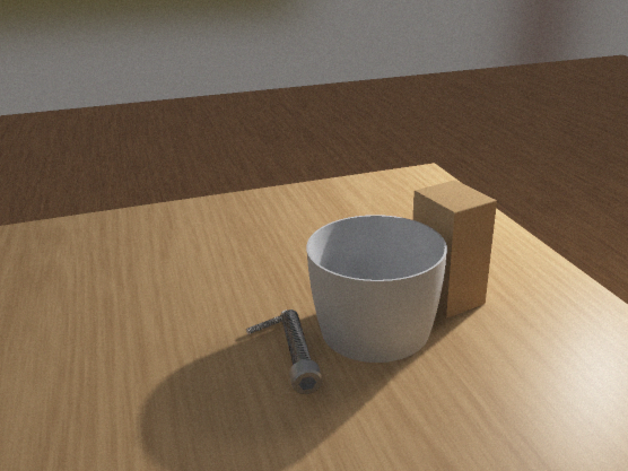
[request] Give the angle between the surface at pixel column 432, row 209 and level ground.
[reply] ~90 deg.
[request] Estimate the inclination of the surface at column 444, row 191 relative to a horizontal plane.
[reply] ~0 deg.
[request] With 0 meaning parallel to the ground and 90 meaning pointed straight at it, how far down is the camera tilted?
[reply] ~27 deg.
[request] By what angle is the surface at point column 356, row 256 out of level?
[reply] ~84 deg.
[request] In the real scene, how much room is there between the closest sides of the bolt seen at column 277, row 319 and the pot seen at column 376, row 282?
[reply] ~3.4 centimetres.
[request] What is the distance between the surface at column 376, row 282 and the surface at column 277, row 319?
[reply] ~17.0 centimetres.
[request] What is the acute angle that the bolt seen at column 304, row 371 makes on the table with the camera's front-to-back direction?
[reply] ~9 deg.
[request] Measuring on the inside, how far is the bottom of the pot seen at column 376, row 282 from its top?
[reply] ~10.1 centimetres.
